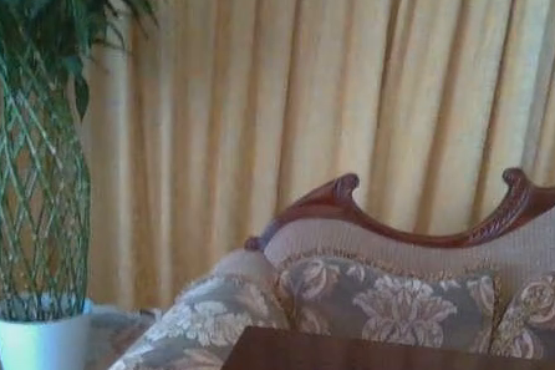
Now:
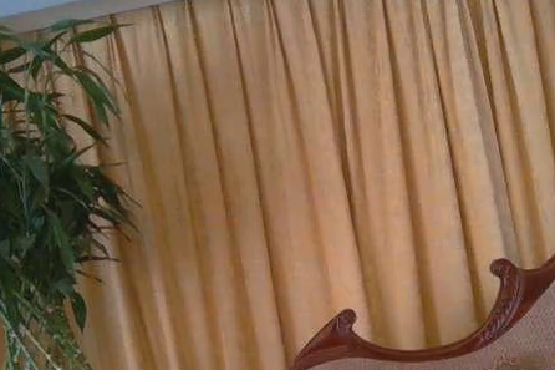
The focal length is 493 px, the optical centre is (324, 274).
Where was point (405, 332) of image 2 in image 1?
[398, 213]
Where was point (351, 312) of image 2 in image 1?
[355, 177]
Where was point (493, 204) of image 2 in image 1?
[527, 113]
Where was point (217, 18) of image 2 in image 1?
out of view
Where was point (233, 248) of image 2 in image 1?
[252, 80]
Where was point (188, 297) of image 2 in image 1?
[194, 118]
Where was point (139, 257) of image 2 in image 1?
[152, 60]
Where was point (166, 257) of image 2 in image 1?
[180, 68]
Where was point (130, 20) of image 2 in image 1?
out of view
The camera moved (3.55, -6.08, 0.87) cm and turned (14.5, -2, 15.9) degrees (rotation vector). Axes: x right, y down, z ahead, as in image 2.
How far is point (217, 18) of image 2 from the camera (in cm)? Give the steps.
In image 1: out of view, so can't triangulate
Estimated depth ≈ 220.0 cm
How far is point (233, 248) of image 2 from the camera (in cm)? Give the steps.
In image 1: (252, 80)
Lens distortion: small
Corrected for the turn = (252, 80) rotated by (-14.5, 2, -15.9) degrees = (242, 235)
Parallax in y = 235 - 248 = -13 px
Pixels from centre = 235 - 274 = -39 px
Depth = (focal length · move down - pixels from centre · move ahead) / parallax = (493 · (-6.08) - (-39) · 0.87) / (-13) = (-2997.44 - (-33.93)) / (-13) = -2963.51 / (-13) = 228.0 cm
